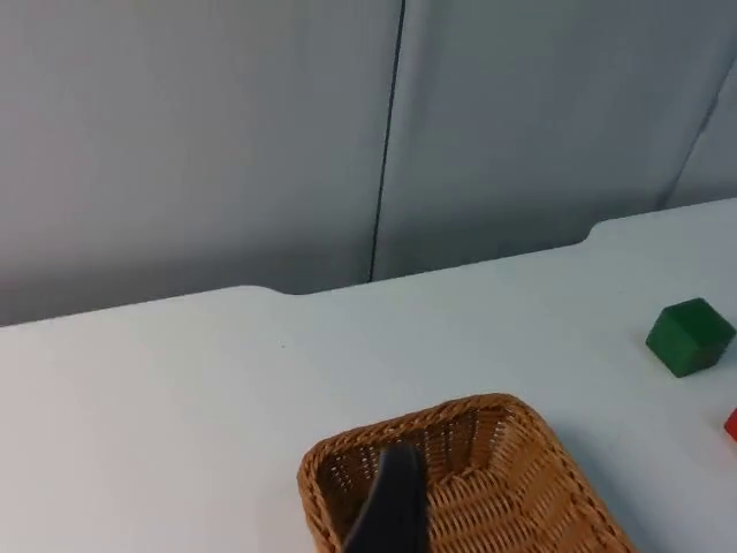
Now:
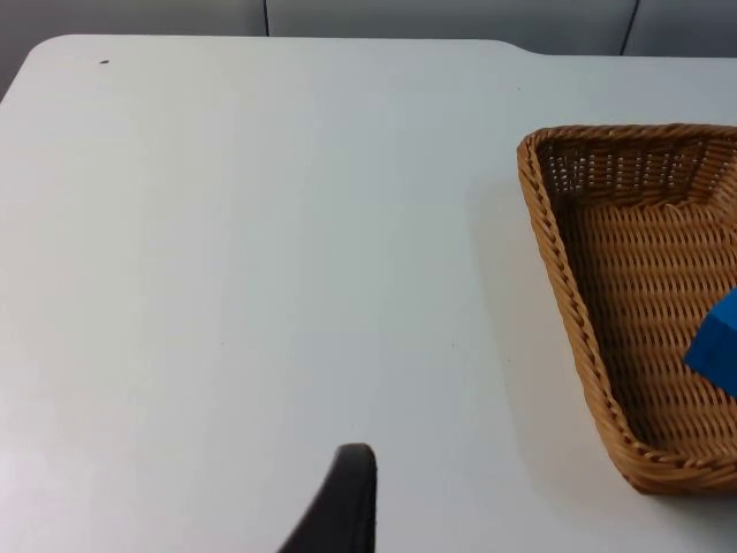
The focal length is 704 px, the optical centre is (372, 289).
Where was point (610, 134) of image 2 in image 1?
[386, 433]
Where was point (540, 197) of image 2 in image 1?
[332, 547]
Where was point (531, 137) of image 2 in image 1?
[309, 460]
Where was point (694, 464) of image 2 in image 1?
out of view
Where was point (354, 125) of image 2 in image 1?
[107, 440]
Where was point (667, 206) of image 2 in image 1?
[453, 479]
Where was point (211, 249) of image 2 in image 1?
out of view
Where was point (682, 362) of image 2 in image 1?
out of view
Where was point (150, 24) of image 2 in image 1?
out of view
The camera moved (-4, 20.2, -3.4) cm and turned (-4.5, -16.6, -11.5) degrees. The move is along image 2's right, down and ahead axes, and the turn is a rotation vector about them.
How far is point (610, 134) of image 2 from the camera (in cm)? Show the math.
In image 1: (386, 433)
Lens distortion: small
Corrected for the turn = (386, 433) rotated by (4.5, 16.6, 11.5) degrees = (569, 402)
Parallax in y = 402 - 134 = 268 px
Pixels from centre = 402 - 289 = 113 px
Depth = (focal length · move down - pixels from centre · move ahead) / parallax = (704 · 20.2 - 113 · (-3.4)) / 268 = (14220.8 - (-384.2)) / 268 = 14605 / 268 = 54.5 cm
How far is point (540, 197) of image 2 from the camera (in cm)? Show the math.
In image 1: (332, 547)
Lens distortion: small
Corrected for the turn = (332, 547) rotated by (4.5, 16.6, 11.5) degrees = (491, 497)
Parallax in y = 497 - 197 = 300 px
Pixels from centre = 497 - 289 = 208 px
Depth = (focal length · move down - pixels from centre · move ahead) / parallax = (704 · 20.2 - 208 · (-3.4)) / 300 = (14220.8 - (-707.2)) / 300 = 14928 / 300 = 49.8 cm
